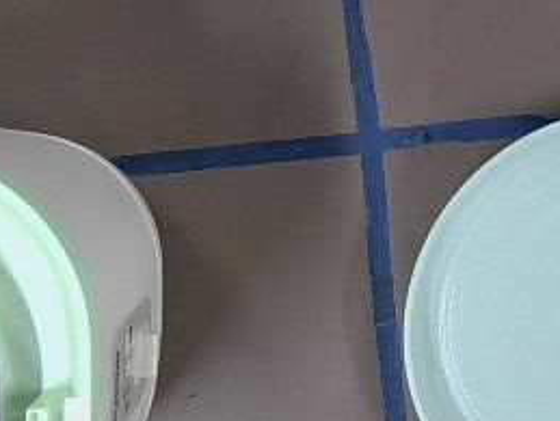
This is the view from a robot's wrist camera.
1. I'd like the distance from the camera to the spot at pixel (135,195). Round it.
From the lens, the spot at pixel (135,195) is about 17 in away.
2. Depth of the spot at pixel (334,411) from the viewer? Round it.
From the viewpoint of this photo, the spot at pixel (334,411) is 19 in away.
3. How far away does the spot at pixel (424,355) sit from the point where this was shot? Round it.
Measured from the camera, the spot at pixel (424,355) is 18 in away.
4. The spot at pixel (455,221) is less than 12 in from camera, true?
No.
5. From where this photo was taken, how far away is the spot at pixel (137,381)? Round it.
From the viewpoint of this photo, the spot at pixel (137,381) is 16 in away.
